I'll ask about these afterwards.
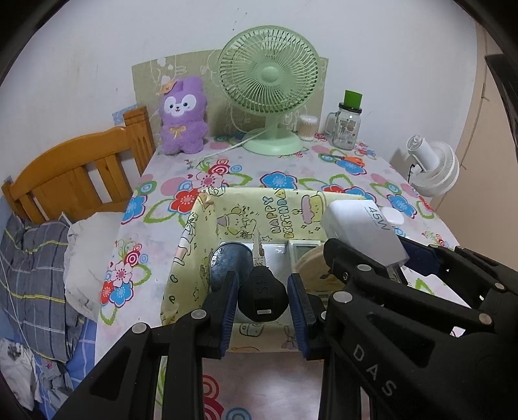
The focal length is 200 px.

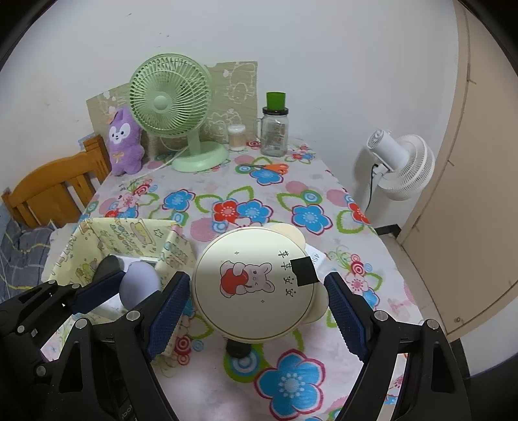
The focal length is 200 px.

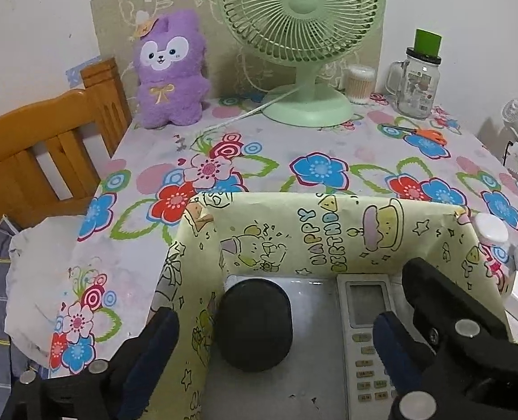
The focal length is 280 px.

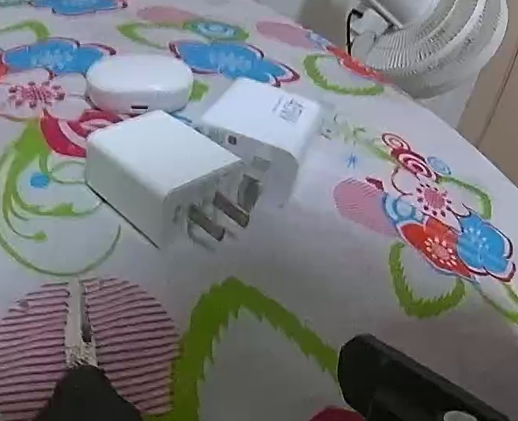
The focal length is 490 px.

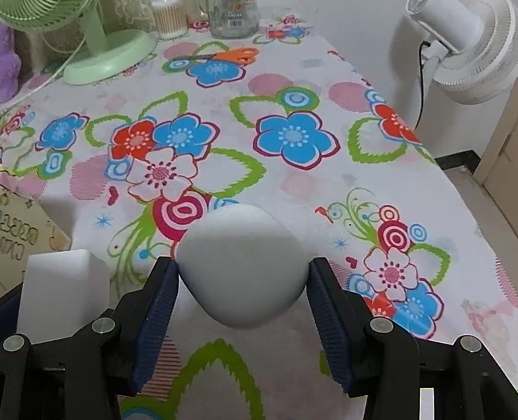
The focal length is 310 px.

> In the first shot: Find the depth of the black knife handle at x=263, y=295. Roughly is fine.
Around 5 inches.
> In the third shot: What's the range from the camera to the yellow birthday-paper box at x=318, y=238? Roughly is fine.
Approximately 7 inches.
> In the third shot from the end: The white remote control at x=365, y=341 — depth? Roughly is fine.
Maybe 6 inches.
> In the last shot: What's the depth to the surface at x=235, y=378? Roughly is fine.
7 inches.
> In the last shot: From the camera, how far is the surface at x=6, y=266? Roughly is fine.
Somewhere near 6 inches.
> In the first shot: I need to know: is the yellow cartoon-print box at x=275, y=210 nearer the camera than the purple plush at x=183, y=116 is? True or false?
True
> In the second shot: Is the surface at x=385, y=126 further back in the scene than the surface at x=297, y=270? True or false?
True
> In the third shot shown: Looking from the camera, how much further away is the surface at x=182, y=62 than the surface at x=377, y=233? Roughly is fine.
Just about 9 inches.
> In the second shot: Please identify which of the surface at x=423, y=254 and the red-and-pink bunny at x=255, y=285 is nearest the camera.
The red-and-pink bunny at x=255, y=285 is closer to the camera.
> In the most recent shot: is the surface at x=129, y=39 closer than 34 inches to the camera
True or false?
True
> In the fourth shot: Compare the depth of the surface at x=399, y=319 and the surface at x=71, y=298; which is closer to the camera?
The surface at x=71, y=298 is the nearer one.
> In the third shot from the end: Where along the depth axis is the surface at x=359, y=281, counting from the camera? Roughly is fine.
Maybe 8 inches.
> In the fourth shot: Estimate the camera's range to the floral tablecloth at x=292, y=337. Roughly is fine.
Depth: 6 inches.
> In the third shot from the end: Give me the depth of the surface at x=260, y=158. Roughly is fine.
15 inches or so.
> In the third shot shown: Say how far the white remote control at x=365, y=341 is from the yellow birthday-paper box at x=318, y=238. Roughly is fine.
About 3 inches.
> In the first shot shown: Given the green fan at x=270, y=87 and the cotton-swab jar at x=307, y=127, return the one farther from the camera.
That would be the cotton-swab jar.
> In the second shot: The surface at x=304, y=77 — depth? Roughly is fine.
I'd estimate 20 inches.
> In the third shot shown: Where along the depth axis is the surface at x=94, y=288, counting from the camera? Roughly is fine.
Around 9 inches.
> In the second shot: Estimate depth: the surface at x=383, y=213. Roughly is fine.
About 43 inches from the camera.
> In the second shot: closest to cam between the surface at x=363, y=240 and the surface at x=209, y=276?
I'd say the surface at x=209, y=276.
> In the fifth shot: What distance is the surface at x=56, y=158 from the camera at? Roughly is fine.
Its depth is about 12 inches.
